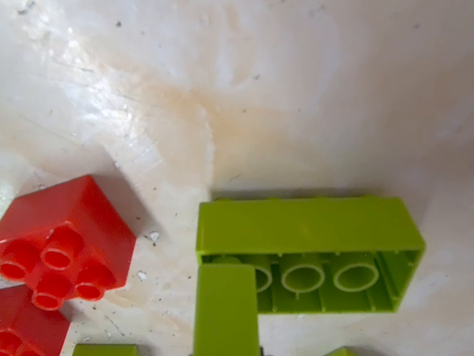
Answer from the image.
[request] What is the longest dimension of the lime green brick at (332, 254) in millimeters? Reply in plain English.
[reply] The length of the lime green brick at (332, 254) is about 65 millimeters.
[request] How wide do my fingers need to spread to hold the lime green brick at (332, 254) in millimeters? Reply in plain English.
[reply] The lime green brick at (332, 254) is approximately 35 millimeters in width.
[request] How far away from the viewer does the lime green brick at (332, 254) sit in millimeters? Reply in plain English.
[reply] The camera sees the lime green brick at (332, 254) at a depth of 107 millimeters.
